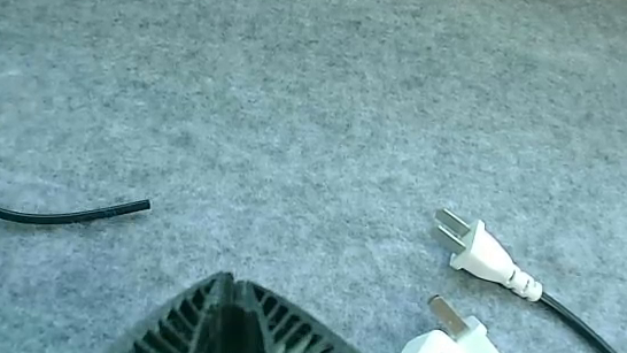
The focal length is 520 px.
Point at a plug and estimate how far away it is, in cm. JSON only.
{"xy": [477, 253], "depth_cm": 21.9}
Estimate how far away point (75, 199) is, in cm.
20.4
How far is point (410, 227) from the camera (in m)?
0.23
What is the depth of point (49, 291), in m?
0.18
